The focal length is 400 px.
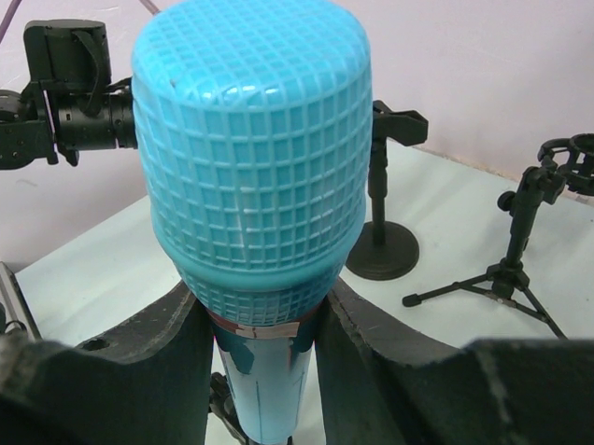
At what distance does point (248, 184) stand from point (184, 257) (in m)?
0.023

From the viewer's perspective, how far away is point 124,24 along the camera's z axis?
0.708 meters

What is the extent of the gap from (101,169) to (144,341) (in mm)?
817

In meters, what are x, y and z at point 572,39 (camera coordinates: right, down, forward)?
(0.350, -0.233, 0.537)

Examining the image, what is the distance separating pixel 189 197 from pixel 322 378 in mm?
76

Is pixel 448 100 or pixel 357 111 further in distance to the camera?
pixel 448 100

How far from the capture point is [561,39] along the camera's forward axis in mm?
545

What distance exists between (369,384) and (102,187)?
859 millimetres

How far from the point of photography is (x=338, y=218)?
0.240 ft

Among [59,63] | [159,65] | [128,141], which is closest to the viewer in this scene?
[159,65]

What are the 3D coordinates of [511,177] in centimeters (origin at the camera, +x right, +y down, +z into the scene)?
(36.2, -7.6, 71.0)

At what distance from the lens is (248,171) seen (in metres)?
0.060

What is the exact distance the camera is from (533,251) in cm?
56.2

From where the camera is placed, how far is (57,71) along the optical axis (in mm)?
340

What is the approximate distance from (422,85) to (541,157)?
1.179ft

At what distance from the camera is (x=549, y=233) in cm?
58.3

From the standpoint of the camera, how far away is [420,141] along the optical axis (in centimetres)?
44.2

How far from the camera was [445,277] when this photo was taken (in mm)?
551

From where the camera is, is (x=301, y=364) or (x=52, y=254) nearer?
(x=301, y=364)

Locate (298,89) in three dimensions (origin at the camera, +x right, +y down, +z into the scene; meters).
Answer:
(0.000, -0.018, 0.055)

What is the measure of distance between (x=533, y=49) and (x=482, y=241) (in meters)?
0.272

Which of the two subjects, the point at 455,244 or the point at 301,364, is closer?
the point at 301,364

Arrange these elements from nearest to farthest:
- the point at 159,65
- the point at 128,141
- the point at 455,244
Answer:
the point at 159,65 → the point at 128,141 → the point at 455,244
